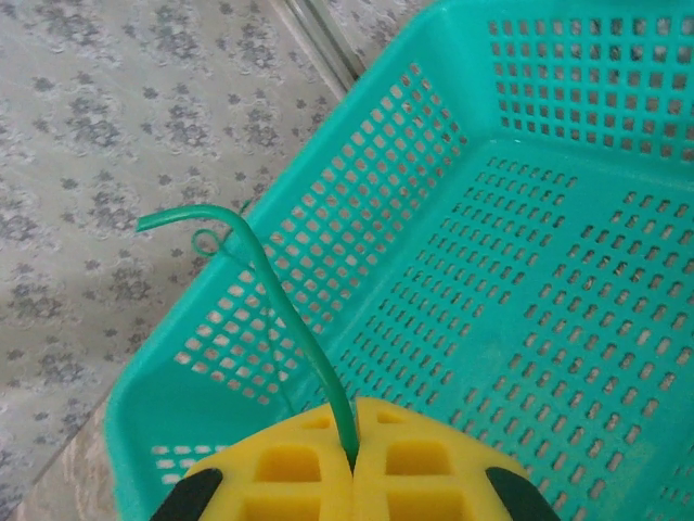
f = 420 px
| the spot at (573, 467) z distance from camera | 200mm. |
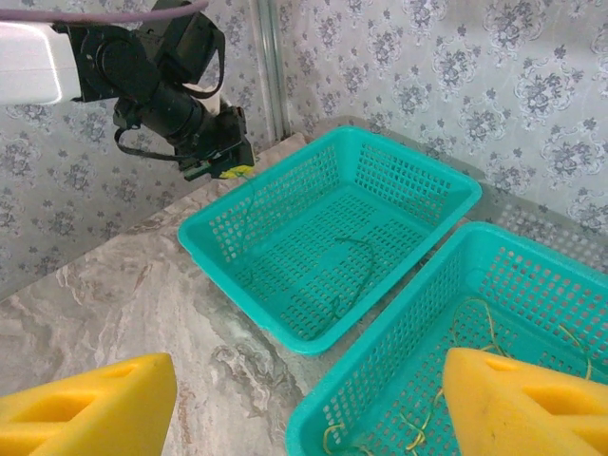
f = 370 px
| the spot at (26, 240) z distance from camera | 592mm. |
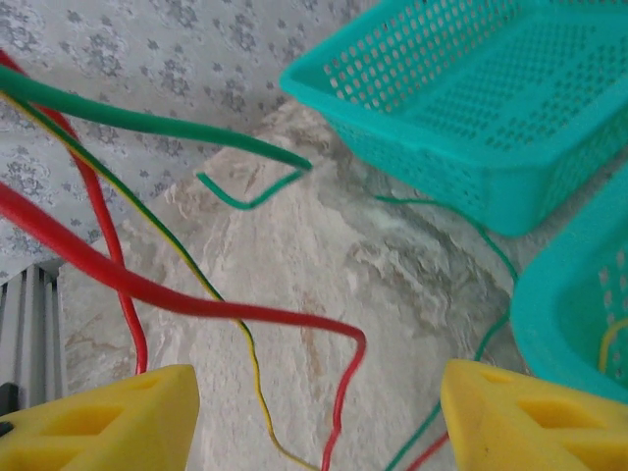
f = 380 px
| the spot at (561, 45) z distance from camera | 383mm. |
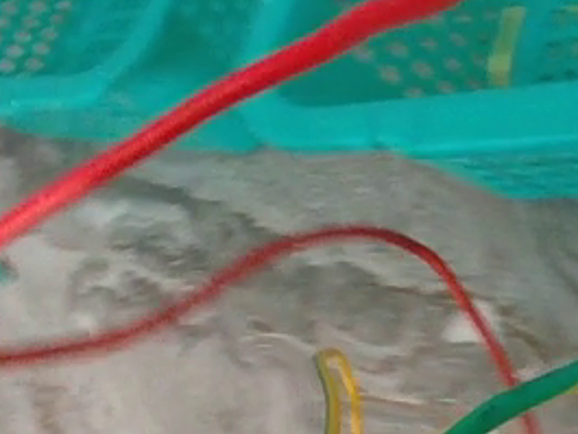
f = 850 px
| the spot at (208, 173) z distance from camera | 408mm. |
